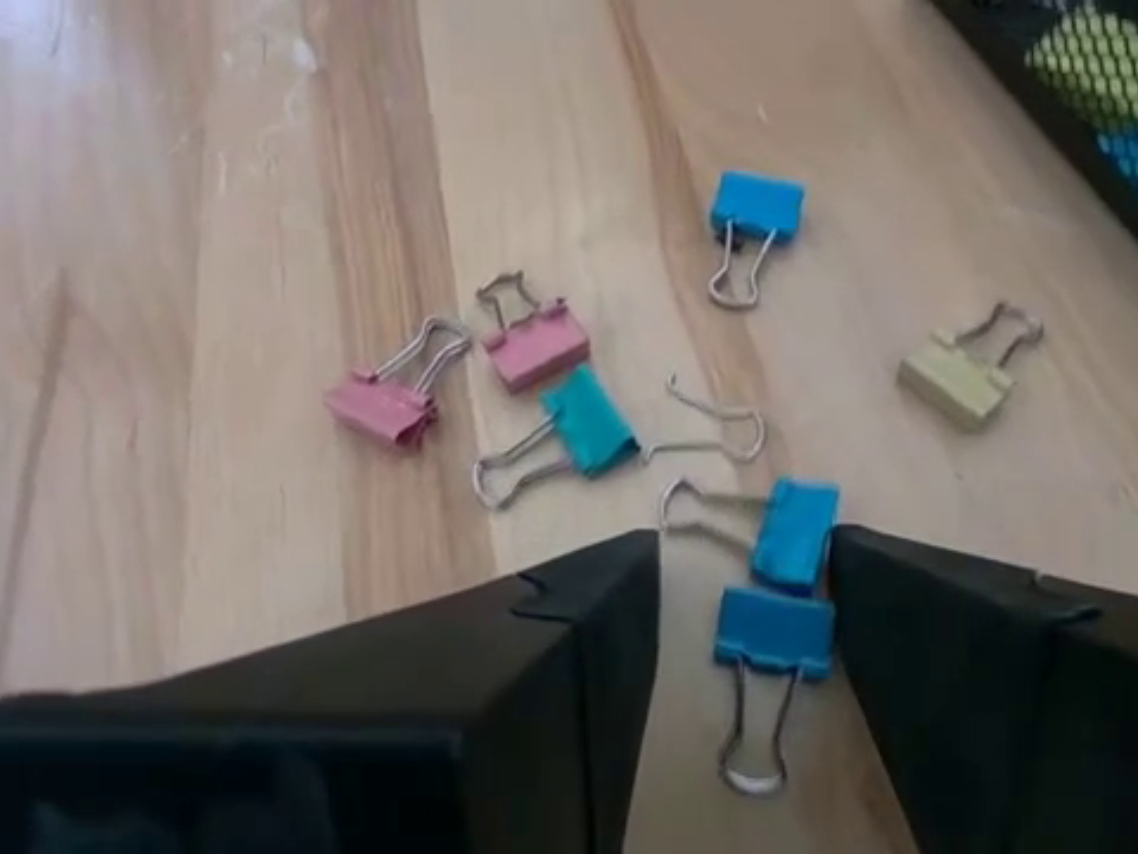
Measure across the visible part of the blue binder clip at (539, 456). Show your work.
Actual size ≈ 2.5 cm
Edge pixels: (479, 497), (614, 405)
Apparent size = sqrt((614 - 479)^2 + (497 - 405)^2) = 163 px
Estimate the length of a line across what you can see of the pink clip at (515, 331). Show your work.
Actual size ≈ 1.4 cm
Edge pixels: (484, 347), (565, 307)
Apparent size = sqrt((565 - 484)^2 + (347 - 307)^2) = 90 px
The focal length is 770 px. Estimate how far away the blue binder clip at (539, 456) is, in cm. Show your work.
Distance from the camera = focal length * actual size / apparent size = 770 * 2.5 / 163 = 11.8 cm
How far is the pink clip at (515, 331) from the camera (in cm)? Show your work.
Distance from the camera = focal length * actual size / apparent size = 770 * 1.4 / 90 = 12.0 cm
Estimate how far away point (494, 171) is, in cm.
14.2
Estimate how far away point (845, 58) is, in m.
0.152
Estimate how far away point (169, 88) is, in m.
0.147
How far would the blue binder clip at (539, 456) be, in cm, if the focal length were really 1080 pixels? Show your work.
Distance from the camera = focal length * actual size / apparent size = 1080 * 2.5 / 163 = 16.6 cm
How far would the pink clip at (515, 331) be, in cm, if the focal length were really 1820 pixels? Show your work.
Distance from the camera = focal length * actual size / apparent size = 1820 * 1.4 / 90 = 28.3 cm
